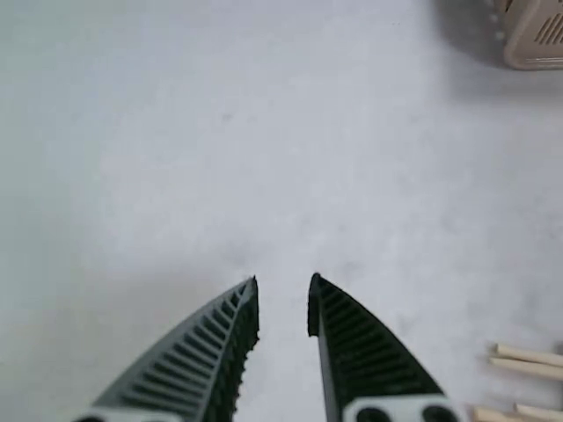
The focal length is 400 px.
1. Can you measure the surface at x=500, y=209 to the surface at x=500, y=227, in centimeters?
1.0 centimeters.
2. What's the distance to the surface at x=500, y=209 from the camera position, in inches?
8.1 inches.
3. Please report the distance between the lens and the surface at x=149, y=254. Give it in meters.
0.208 meters.
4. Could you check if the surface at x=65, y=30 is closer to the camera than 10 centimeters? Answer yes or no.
No.
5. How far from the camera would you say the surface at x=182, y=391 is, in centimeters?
8.1 centimeters.
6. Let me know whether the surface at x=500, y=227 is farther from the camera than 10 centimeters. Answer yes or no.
Yes.
